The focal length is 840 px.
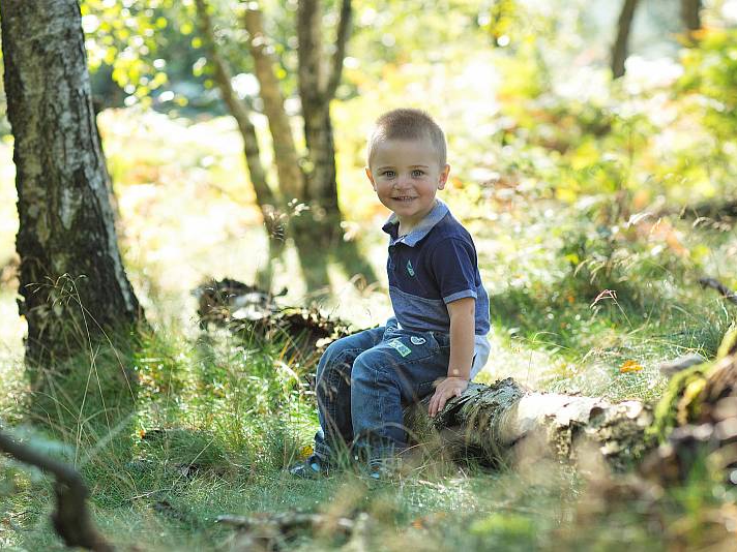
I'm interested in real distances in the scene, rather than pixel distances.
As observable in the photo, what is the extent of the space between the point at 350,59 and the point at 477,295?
538 centimetres

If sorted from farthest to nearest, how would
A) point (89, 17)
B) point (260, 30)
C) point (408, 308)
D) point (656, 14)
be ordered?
point (656, 14)
point (260, 30)
point (89, 17)
point (408, 308)

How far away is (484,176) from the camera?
6567mm

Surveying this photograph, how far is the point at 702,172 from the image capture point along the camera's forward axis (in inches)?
350

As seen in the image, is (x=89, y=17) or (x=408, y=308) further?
(x=89, y=17)

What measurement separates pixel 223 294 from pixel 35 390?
3.63 feet

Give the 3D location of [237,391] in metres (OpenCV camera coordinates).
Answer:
(-0.59, 0.52, 3.79)

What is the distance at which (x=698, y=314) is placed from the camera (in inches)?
169

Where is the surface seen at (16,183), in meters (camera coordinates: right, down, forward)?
(-1.88, -0.49, 4.47)

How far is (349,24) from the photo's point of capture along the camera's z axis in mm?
7683

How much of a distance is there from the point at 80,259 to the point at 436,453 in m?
2.34

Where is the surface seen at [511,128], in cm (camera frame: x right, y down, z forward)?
(201, -206, 1166)

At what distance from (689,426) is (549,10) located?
1317 cm

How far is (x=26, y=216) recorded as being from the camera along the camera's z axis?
4.44 meters

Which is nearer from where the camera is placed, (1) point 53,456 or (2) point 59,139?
(1) point 53,456

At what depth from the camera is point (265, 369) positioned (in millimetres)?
4139

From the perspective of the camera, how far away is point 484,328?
3.53 meters

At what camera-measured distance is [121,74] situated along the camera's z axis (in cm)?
654

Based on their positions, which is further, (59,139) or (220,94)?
(220,94)

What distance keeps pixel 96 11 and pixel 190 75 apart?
1853cm

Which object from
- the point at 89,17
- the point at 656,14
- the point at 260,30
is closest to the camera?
the point at 89,17

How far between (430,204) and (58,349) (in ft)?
7.54

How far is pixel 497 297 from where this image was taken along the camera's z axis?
5.33 m
